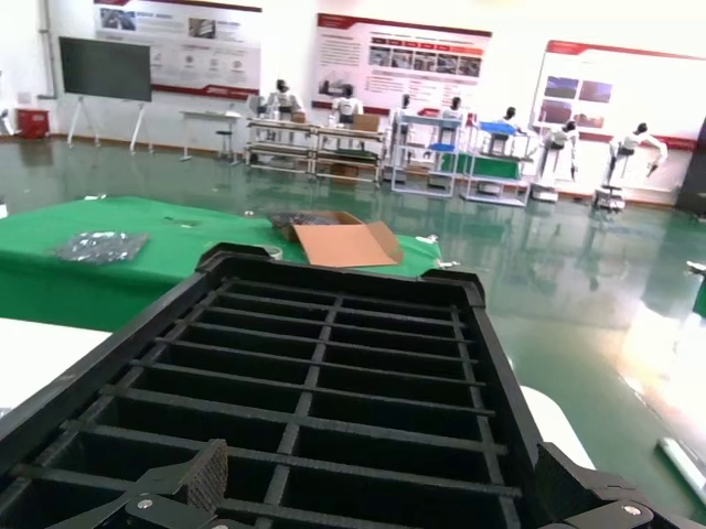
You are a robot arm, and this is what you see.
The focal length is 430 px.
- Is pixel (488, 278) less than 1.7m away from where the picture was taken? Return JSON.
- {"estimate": false}
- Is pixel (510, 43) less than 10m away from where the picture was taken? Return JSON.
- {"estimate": true}
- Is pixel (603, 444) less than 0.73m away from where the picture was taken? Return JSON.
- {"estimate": false}
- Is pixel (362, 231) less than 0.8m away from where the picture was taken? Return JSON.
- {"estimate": false}
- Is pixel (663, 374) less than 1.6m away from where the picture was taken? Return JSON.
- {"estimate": false}
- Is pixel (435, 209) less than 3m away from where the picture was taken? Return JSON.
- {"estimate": false}
